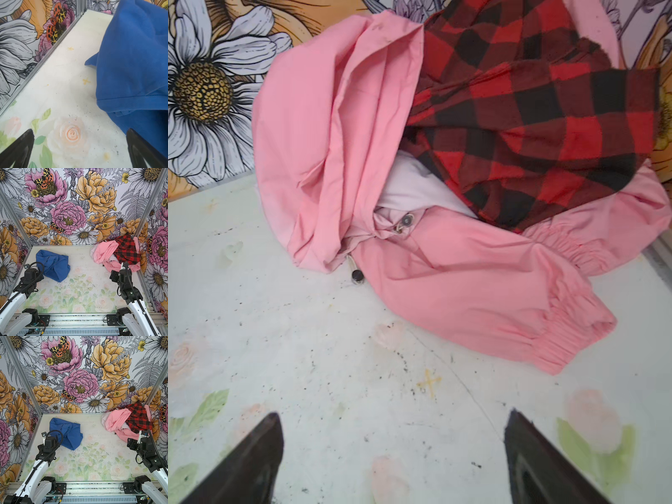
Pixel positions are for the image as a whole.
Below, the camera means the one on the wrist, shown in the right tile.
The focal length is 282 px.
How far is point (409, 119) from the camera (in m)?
0.310
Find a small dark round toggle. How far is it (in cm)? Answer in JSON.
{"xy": [357, 275], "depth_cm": 35.6}
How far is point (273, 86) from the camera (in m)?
0.286
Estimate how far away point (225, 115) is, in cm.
49.7
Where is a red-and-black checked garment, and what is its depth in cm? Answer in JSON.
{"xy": [534, 114], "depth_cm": 26.9}
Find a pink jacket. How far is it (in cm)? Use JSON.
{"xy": [455, 296], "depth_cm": 26.1}
